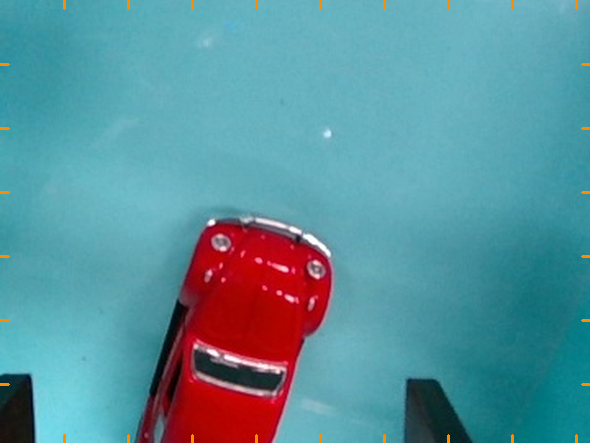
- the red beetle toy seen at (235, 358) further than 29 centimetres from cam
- no
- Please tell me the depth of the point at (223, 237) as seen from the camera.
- 20.3 centimetres
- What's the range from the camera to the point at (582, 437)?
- 22.1 centimetres
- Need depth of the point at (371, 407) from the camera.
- 24.3 centimetres
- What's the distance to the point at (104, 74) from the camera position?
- 19.5 centimetres
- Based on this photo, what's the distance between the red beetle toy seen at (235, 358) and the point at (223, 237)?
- 3.7 centimetres
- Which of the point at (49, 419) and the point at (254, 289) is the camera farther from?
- the point at (49, 419)
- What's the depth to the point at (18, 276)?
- 21.5 centimetres
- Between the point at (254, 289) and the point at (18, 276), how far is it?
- 8.3 centimetres
